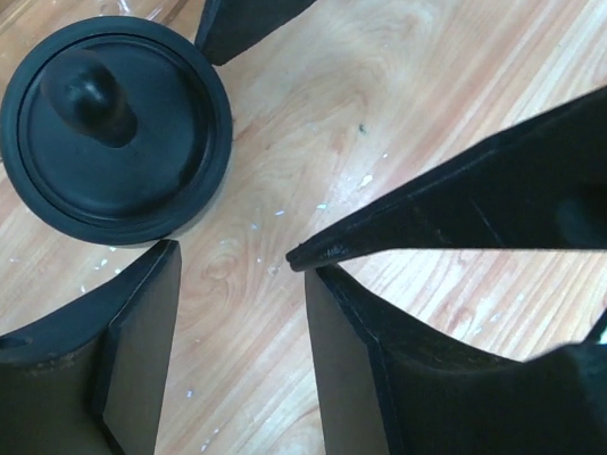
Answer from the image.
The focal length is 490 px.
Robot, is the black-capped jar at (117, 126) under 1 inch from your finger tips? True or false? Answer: false
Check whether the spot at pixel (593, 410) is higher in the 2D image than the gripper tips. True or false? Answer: false
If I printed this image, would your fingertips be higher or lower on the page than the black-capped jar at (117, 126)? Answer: lower
